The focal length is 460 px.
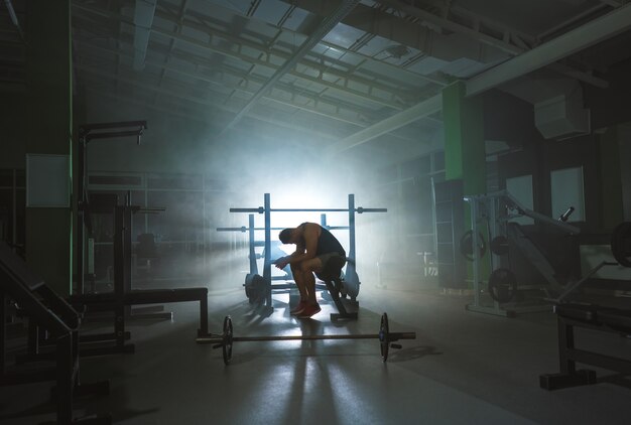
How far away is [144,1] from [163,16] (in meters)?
0.82

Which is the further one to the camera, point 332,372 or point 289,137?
point 289,137

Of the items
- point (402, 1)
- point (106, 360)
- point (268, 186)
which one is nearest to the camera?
point (106, 360)

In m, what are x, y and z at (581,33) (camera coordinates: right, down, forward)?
(2.83, -1.90, 4.85)

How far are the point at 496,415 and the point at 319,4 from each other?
4.67 metres

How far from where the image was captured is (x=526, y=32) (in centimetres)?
545

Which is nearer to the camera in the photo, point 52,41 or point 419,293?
point 52,41

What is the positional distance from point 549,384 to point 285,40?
5899mm

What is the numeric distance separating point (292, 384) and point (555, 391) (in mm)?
1332

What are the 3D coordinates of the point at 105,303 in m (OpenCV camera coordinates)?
(-1.51, 0.66, 3.28)

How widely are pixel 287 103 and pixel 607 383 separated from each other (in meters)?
7.76

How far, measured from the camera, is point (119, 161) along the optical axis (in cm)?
1055

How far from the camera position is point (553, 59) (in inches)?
204

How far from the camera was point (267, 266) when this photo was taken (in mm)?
5199

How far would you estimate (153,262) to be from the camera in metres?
10.5

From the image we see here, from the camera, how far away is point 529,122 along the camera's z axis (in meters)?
7.19

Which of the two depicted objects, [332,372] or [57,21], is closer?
[332,372]

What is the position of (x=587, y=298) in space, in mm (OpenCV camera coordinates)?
(3659, 1161, 6137)

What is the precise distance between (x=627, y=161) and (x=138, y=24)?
7.59 m

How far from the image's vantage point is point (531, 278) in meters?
6.72

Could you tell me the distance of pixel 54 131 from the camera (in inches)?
162

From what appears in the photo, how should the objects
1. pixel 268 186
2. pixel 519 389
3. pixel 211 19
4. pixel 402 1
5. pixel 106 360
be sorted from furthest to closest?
pixel 268 186
pixel 211 19
pixel 402 1
pixel 106 360
pixel 519 389

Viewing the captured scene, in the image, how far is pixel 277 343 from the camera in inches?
137
